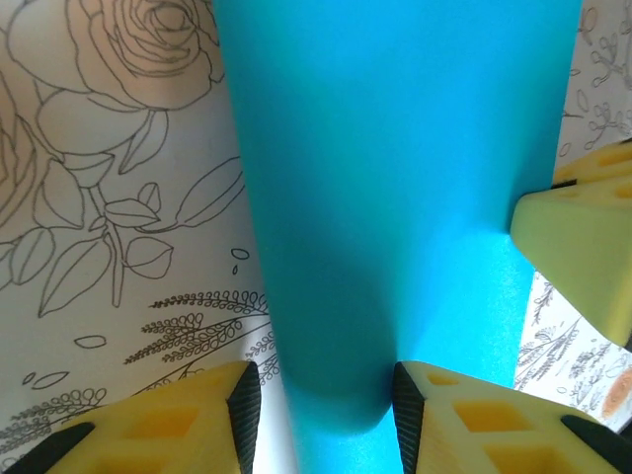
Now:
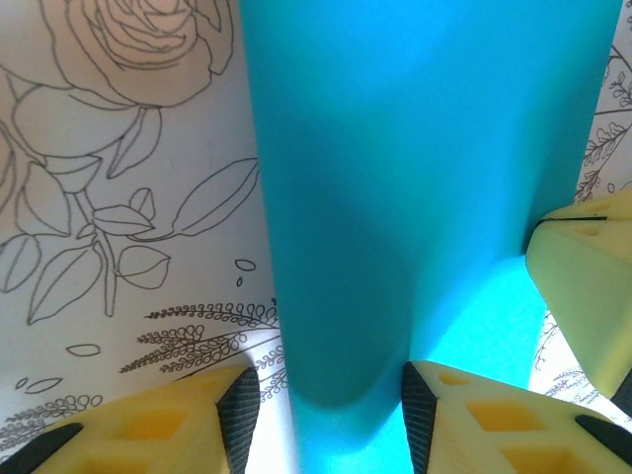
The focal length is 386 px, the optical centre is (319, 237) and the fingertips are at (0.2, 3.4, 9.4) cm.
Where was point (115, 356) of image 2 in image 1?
[120, 347]
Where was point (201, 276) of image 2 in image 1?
[201, 266]
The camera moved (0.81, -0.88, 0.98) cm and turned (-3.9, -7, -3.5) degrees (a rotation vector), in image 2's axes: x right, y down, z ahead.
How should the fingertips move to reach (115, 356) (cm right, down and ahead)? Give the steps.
Same point in image 1: (120, 347)
Lens distortion: small
Corrected for the turn = (120, 347) rotated by (3.9, 7, 3.5) degrees = (174, 304)
Shift in x = 174 - 115 = 59 px
Pixels from centre = 174 - 319 = -145 px
Depth = (focal length * move right - pixels from centre * move ahead) / shift = (386 * 0.81 - (-145) * 0.98) / 59 = (312.66 - (-142.1)) / 59 = 454.76 / 59 = 7.7 cm
Right of the camera = (x - centre x) * depth / focal length = (115 - 319) * 7.7 / 386 = -4.1 cm
Down from the camera = (y - centre y) * depth / focal length = (356 - 237) * 7.7 / 386 = 2.4 cm
From the fingertips = (right, down, depth) - fingertips = (-4.1, 2.4, 7.7) - (0.2, 3.4, 9.4) = (-4.3, -1.0, -1.7) cm
If I closed now, would that point be between the fingertips? maybe
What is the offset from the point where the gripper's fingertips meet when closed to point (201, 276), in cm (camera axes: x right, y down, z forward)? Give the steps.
Same point in image 1: (201, 266)
Lens distortion: small
Corrected for the turn = (201, 266) rotated by (3.9, 7, 3.5) degrees = (250, 234)
Shift in x = 250 - 201 = 49 px
Pixels from centre = 250 - 319 = -69 px
Depth = (focal length * move right - pixels from centre * move ahead) / shift = (386 * 0.81 - (-69) * 0.98) / 49 = (312.66 - (-67.62)) / 49 = 380.28 / 49 = 7.8 cm
Right of the camera = (x - centre x) * depth / focal length = (201 - 319) * 7.8 / 386 = -2.4 cm
Down from the camera = (y - centre y) * depth / focal length = (276 - 237) * 7.8 / 386 = 0.8 cm
From the fingertips = (right, down, depth) - fingertips = (-2.4, 0.8, 7.8) - (0.2, 3.4, 9.4) = (-2.6, -2.6, -1.6) cm
If I closed now, would that point be between the fingertips? no
